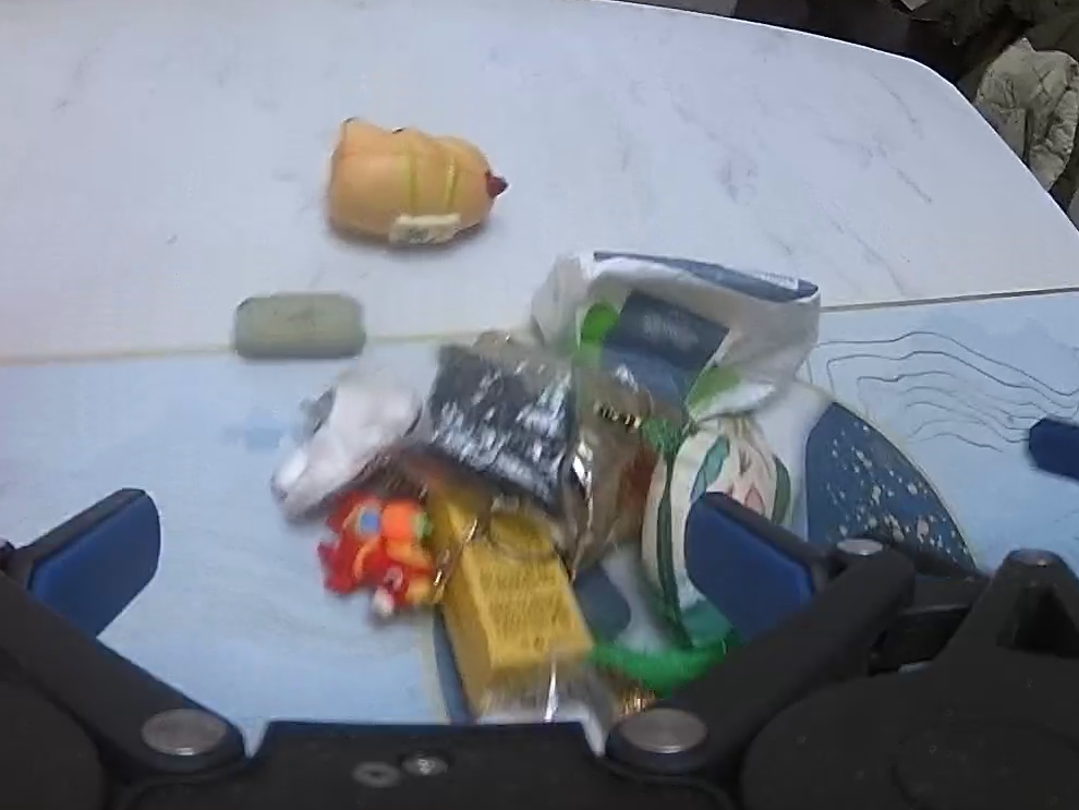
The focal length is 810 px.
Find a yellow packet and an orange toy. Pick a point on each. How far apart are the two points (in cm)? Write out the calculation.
Yellow packet: at (517, 613), depth: about 21.5 cm
Orange toy: at (380, 542), depth: about 24.0 cm
Offset in the image plane: about 4.2 cm
Depth offset = 24.0 - 21.5 = 2.5 cm
Distance = sqrt(offset in the image plane^2 + depth offset^2) = sqrt(4.2^2 + 2.5^2) = 4.9 cm
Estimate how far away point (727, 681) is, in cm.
6.5
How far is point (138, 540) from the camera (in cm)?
12.0
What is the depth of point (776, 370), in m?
0.300
